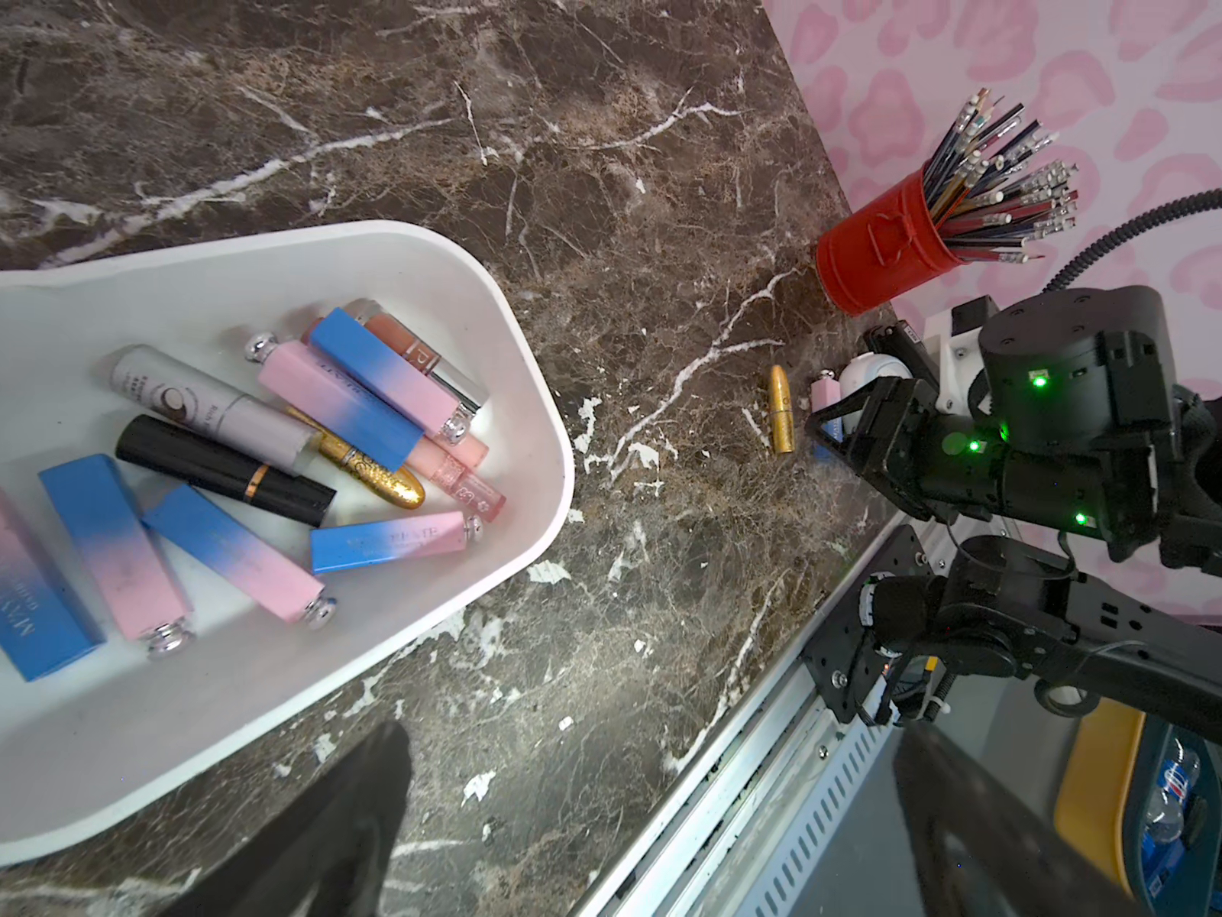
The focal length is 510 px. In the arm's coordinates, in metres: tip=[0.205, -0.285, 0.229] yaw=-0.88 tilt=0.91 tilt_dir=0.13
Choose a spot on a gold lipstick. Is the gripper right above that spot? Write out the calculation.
Gold lipstick: pixel (398, 488)
Where the gripper would land: (421, 656)
Offset right in the image: about -0.024 m
Offset up in the image: about 0.078 m
Image right, in the arm's axes = (cos(yaw), sin(yaw)) = (cos(-0.88), sin(-0.88)) = (0.637, -0.771)
Image up, in the arm's axes = (-sin(yaw), cos(yaw)) = (0.771, 0.637)
Move = offset right * image right + offset up * image up = -0.024 * (0.637, -0.771) + 0.078 * (0.771, 0.637) = (0.045, 0.068) m
New position = tip + move = (0.205, -0.285) + (0.045, 0.068) = (0.250, -0.217) m
Distance to move = sqrt(0.045^2 + 0.068^2) = 0.082 m
Lined up (within 0.02 m)? 0.082 >= 0.02, so no
